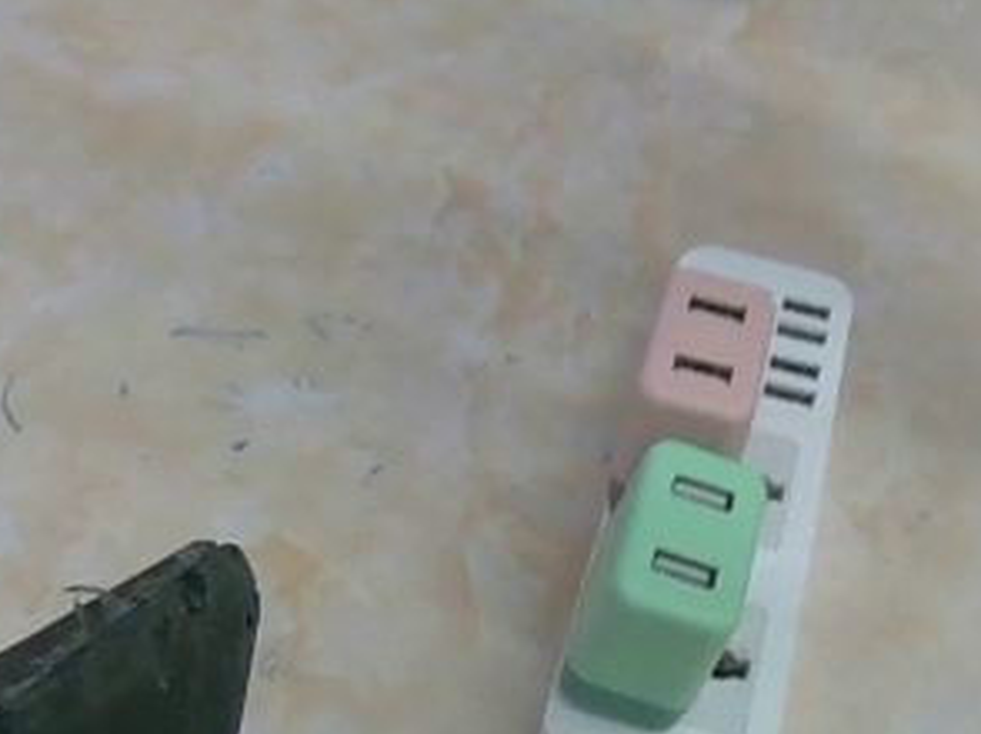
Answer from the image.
Input: Would a person facing the camera need to reach to their left to get the green plug?
Output: Yes.
Input: Sweeping sideways from the photo's centre, which direction gets you to the green plug before you hit the edge, left or right?
Output: Right.
